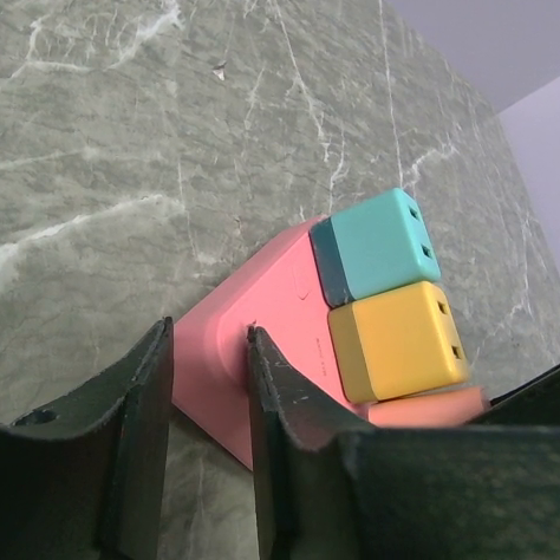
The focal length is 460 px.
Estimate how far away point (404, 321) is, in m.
0.182
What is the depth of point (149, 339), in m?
0.127
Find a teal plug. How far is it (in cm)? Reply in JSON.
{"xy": [371, 249], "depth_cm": 19.5}
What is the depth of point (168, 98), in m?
0.242
